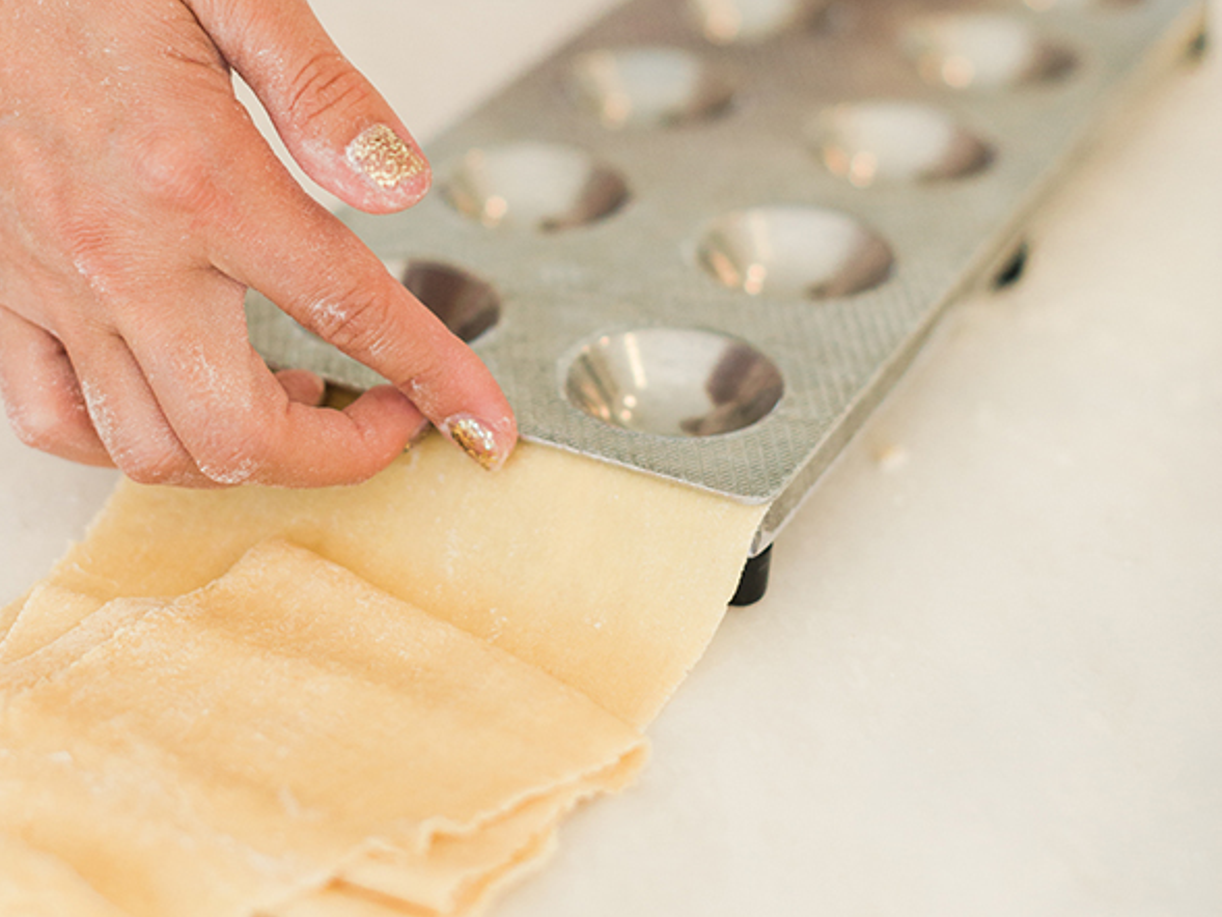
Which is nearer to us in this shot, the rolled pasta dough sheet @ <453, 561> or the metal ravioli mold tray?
The rolled pasta dough sheet
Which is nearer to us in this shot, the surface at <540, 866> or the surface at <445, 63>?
The surface at <540, 866>
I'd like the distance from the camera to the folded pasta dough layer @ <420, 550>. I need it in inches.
About 23.5 inches
